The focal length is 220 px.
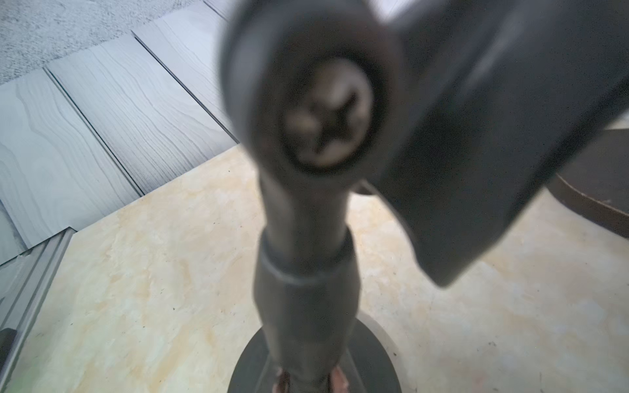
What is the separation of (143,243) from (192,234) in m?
0.09

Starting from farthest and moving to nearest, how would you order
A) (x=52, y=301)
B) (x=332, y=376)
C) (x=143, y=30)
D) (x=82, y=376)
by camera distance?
(x=143, y=30)
(x=52, y=301)
(x=82, y=376)
(x=332, y=376)

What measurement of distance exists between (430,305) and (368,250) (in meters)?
0.07

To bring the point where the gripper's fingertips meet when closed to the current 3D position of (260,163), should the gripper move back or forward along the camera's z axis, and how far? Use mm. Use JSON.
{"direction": "back", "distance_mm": 52}

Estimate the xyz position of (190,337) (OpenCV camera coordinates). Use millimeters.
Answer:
(-115, 114, 211)

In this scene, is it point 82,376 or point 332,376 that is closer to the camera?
point 332,376

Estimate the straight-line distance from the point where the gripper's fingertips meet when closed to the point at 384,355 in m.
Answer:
0.09

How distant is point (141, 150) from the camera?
419 millimetres

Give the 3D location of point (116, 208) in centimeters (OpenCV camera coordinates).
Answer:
(-39.1, -0.1, 44.3)

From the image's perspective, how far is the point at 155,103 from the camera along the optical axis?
401mm

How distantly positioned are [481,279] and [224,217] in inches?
11.95

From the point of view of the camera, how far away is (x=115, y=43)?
347 mm

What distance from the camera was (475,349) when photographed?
0.15m

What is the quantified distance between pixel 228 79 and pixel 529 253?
0.804ft

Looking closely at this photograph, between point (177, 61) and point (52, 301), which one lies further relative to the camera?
point (177, 61)

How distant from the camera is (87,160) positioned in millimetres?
387

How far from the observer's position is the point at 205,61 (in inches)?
16.28

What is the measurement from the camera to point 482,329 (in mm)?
155

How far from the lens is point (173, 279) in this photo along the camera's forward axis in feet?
0.88

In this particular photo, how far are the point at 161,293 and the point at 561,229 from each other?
0.40 metres

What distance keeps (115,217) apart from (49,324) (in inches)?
7.50

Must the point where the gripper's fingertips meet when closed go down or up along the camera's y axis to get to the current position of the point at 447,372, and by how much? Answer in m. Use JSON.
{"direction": "down", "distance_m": 0.050}

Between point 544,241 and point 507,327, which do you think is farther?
point 544,241

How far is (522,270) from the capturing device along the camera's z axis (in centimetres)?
17.3

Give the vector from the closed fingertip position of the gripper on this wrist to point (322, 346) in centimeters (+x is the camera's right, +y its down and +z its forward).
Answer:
(0.3, -1.6, -3.5)

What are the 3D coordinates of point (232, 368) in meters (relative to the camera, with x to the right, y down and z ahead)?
(-0.065, 0.123, 0.182)

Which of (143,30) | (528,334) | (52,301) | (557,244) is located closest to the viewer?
(528,334)
